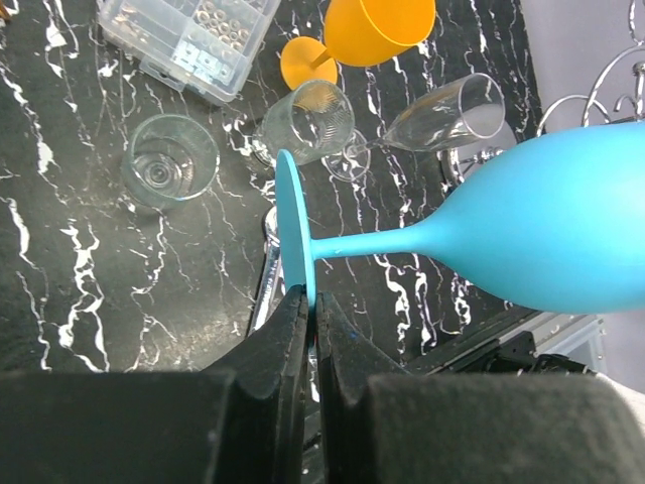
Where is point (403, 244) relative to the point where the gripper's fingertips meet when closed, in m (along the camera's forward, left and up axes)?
(0.017, -0.035, 0.018)

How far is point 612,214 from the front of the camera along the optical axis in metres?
0.147

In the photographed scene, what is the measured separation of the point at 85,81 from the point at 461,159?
465mm

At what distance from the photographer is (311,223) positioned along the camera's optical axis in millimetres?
515

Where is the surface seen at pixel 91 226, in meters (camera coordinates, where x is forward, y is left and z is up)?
(0.402, 0.216, 0.015)

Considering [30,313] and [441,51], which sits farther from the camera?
[441,51]

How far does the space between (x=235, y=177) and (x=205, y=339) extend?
17.4 cm

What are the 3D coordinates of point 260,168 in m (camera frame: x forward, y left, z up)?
(0.484, 0.069, 0.081)

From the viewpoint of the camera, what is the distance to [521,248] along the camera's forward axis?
154mm

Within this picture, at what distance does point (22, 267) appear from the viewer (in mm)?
375

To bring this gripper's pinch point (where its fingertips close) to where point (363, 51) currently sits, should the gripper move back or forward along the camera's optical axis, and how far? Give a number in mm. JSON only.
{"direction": "forward", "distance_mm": 248}

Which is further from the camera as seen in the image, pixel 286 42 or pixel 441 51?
pixel 441 51

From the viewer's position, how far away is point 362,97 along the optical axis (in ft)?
1.814

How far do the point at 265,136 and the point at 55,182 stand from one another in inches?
7.93

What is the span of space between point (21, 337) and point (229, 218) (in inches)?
8.54

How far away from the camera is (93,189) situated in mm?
403

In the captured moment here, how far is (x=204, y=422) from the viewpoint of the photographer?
0.033 meters

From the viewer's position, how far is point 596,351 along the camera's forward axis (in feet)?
2.595

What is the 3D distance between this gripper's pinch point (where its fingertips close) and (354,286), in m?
0.397

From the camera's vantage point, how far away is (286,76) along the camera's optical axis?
500mm

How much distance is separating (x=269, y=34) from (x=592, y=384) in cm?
52.7

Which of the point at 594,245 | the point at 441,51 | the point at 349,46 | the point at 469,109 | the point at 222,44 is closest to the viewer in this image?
the point at 594,245

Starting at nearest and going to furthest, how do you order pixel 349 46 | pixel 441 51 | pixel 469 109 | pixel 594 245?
pixel 594 245 < pixel 469 109 < pixel 349 46 < pixel 441 51

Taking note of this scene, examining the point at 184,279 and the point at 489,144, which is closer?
the point at 184,279

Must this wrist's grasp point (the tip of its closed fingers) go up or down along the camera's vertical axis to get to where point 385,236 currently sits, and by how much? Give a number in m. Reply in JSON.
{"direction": "up", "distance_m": 0.021}

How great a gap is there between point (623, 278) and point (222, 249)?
376 mm

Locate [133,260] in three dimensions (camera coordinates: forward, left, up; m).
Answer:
(0.419, 0.183, -0.018)
